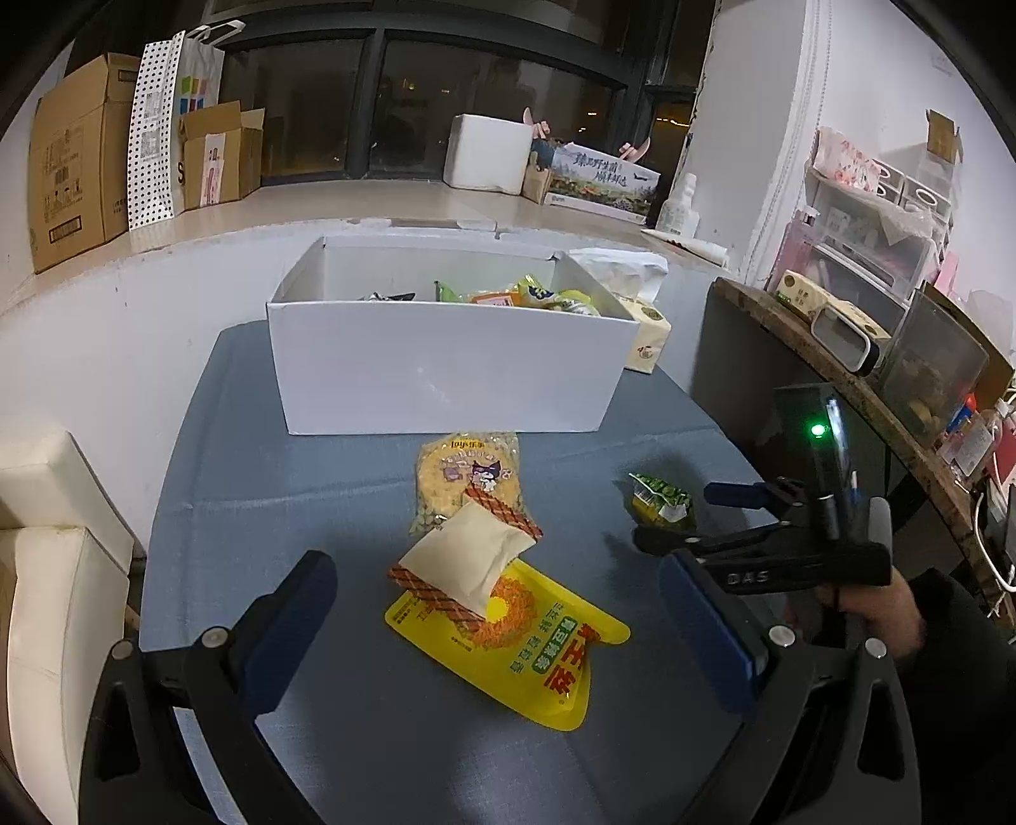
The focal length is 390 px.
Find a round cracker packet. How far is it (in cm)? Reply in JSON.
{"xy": [449, 462], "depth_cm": 28.1}
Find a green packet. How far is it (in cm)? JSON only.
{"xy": [665, 505], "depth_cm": 26.7}
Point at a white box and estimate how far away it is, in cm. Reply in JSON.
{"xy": [421, 365], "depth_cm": 27.9}
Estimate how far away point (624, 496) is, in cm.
31.5
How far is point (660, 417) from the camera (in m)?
0.41
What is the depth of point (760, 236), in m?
0.60
